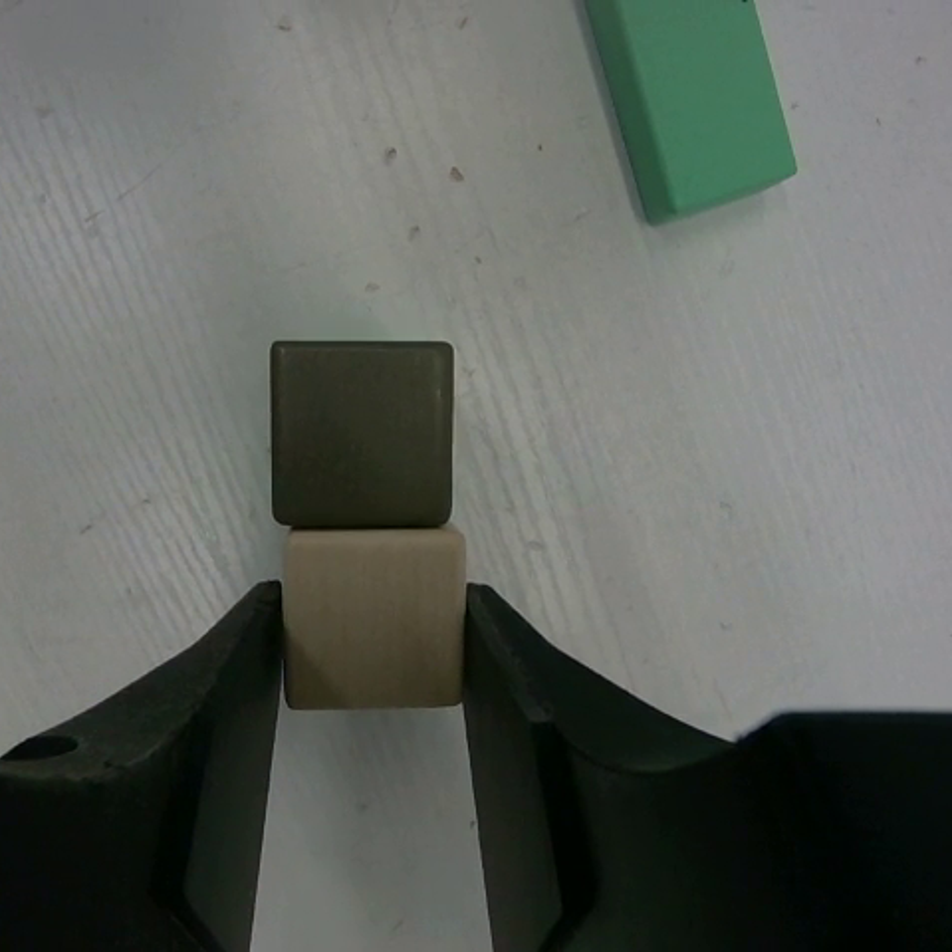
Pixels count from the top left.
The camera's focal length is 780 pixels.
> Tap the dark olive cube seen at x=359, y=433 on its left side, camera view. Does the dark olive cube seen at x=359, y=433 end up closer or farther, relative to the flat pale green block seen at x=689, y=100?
Closer.
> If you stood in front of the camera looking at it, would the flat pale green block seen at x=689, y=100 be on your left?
Yes.
